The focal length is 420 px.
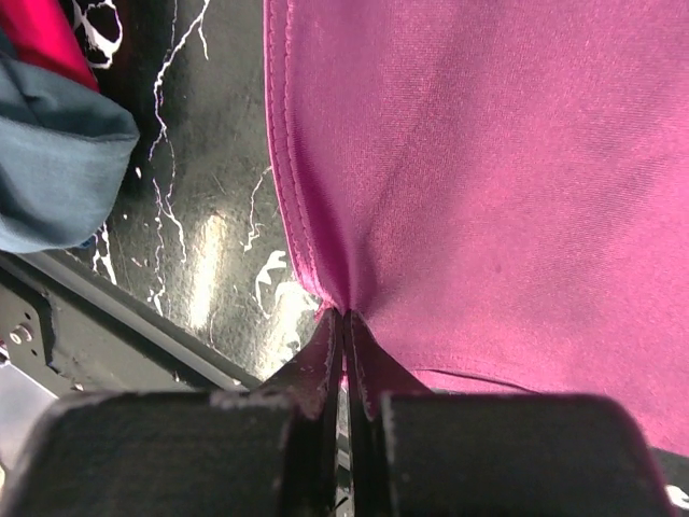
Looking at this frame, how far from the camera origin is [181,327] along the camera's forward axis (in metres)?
0.234

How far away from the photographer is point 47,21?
0.152 metres

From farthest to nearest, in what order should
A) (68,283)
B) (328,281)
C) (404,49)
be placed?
(68,283) → (328,281) → (404,49)

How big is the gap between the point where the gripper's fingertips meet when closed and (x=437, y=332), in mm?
34

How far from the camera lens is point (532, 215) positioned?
12.5 cm

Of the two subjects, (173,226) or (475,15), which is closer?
(475,15)

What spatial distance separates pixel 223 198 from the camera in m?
0.179

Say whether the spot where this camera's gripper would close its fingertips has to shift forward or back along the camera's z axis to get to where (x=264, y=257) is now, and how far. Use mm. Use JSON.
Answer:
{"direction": "forward", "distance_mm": 35}

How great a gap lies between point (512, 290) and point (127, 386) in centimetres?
26.5

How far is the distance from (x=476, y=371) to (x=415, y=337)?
26 mm

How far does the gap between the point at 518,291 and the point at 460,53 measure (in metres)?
0.074

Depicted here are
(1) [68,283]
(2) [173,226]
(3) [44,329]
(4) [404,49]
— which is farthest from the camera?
(3) [44,329]

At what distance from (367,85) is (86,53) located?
0.128 metres

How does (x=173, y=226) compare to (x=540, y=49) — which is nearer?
(x=540, y=49)

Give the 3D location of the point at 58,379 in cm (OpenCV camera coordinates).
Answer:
(-22.5, 9.0, 32.3)

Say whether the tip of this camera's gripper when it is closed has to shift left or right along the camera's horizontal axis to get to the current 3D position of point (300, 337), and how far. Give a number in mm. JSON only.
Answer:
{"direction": "left", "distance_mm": 21}

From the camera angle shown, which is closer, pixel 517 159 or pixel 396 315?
pixel 517 159

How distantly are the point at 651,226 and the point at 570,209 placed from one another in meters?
0.021

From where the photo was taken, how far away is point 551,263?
129 mm

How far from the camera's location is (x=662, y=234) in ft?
0.375

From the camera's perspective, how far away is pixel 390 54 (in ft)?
0.394

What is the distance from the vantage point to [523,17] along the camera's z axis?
0.342 ft

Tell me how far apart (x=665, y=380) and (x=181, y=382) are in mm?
242

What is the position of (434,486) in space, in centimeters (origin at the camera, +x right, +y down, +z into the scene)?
(0.6, 1.5, 2.9)

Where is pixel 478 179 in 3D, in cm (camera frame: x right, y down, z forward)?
(3.9, -2.5, 12.6)

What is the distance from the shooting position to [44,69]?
0.153 metres

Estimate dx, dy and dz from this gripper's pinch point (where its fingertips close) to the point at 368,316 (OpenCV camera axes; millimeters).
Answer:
(9, 0, 4)
